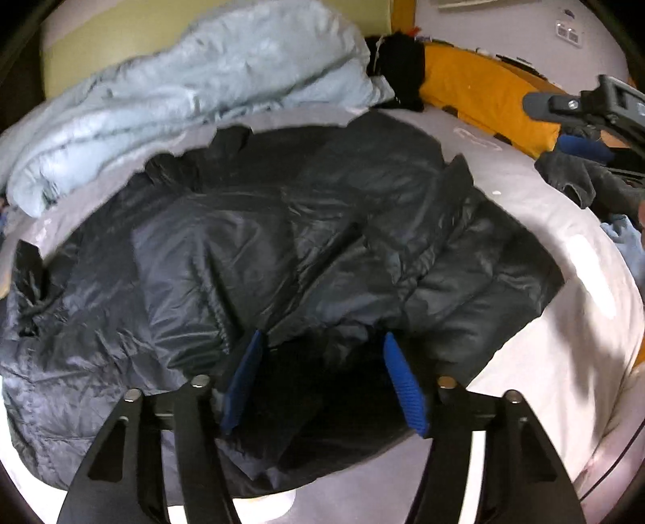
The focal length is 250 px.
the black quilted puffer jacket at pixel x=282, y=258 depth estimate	5in
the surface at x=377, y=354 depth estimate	5in
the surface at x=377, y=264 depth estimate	5in
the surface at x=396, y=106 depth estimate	21in
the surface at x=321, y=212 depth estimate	5in
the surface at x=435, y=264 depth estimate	6in
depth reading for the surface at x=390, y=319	5in
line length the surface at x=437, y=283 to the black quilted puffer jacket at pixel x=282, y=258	4in
